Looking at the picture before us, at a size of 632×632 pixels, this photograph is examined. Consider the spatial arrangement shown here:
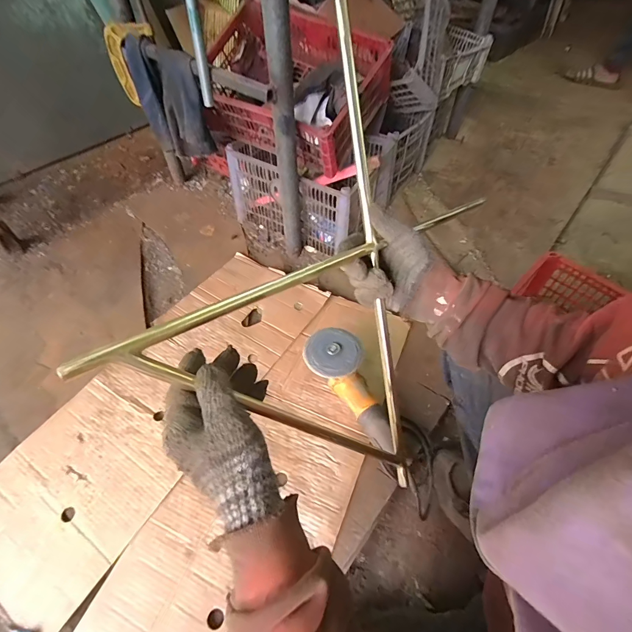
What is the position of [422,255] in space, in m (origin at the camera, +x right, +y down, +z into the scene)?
(0.141, -0.081, 0.451)

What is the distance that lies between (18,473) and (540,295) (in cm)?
118.5

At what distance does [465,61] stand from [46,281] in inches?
54.15

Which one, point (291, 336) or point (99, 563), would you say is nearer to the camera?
point (99, 563)

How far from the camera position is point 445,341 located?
0.452 metres

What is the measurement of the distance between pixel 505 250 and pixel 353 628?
1.037 m

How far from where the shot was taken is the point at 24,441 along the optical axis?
27.88 inches

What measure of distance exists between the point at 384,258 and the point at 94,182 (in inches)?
48.30

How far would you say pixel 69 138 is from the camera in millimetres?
1309

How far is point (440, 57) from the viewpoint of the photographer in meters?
0.955

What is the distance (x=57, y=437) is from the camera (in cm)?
71.0

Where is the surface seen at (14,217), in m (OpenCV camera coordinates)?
(-0.968, -0.316, 1.113)

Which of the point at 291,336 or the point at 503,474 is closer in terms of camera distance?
the point at 503,474

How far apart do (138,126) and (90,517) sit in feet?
4.616

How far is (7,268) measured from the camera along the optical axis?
97.0 cm

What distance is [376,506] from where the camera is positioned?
627 mm

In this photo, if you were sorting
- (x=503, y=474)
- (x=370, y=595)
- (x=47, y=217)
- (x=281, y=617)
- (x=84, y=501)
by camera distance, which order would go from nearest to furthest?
1. (x=281, y=617)
2. (x=503, y=474)
3. (x=370, y=595)
4. (x=84, y=501)
5. (x=47, y=217)

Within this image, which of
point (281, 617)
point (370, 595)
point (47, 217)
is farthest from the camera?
point (47, 217)

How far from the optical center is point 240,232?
108.2 cm

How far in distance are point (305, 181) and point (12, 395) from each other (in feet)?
2.738

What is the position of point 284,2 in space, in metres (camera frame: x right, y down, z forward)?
(-0.050, -0.511, 0.559)

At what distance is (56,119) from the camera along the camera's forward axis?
1.273 meters

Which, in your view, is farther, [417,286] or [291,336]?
[291,336]
